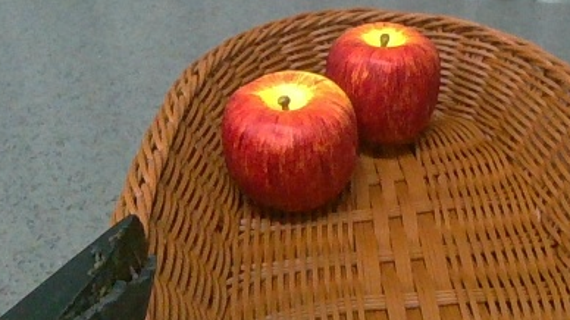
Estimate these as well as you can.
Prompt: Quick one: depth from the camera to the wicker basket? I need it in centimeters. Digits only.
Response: 26.3

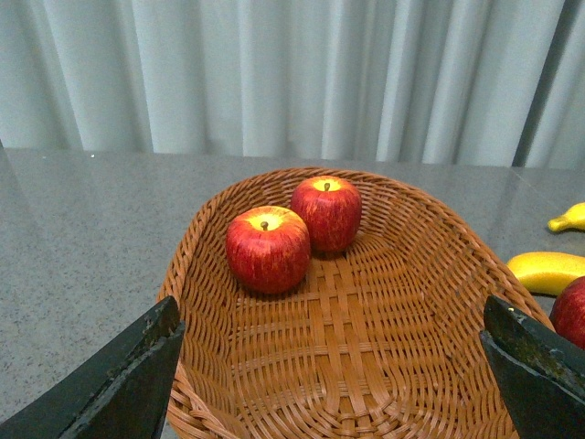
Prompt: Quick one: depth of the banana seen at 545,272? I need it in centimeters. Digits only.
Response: 32.7

